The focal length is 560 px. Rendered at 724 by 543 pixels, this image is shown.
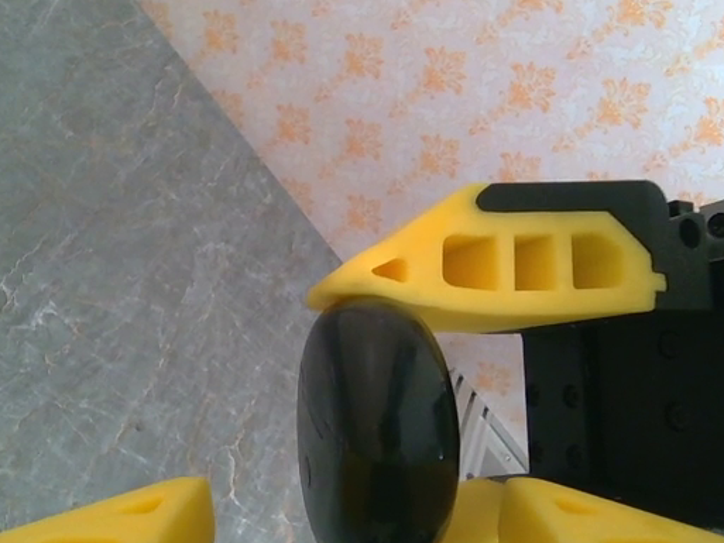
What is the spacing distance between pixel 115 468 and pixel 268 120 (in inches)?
18.86

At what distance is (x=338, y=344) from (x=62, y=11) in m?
0.606

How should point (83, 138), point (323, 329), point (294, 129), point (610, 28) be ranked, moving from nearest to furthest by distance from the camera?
point (323, 329) < point (83, 138) < point (610, 28) < point (294, 129)

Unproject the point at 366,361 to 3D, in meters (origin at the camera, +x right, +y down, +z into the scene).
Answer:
(0.001, 0.014, 0.084)

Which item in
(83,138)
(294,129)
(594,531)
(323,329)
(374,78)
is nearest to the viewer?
(594,531)

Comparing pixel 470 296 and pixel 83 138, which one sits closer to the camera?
pixel 470 296

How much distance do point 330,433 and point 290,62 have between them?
653 millimetres

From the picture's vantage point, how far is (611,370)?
0.141 metres

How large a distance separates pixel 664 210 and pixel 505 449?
0.699 metres

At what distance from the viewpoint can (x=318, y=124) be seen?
0.691 meters

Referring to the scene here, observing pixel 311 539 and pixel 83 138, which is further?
pixel 83 138

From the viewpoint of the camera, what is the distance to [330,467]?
0.275 feet

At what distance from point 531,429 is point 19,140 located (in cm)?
44.9

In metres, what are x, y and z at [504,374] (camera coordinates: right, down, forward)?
(0.191, 0.139, 0.743)

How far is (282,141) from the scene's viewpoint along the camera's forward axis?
71.5 centimetres

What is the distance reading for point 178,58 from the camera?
2.135 ft

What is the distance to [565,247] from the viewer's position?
106 mm

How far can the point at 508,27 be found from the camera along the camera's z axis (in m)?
0.578

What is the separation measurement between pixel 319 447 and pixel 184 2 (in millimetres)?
727

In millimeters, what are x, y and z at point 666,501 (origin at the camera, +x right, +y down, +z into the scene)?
(66, 50, 119)

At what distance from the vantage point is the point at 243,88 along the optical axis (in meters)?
0.704

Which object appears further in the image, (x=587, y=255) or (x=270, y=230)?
(x=270, y=230)

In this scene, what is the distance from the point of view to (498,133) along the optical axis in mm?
622
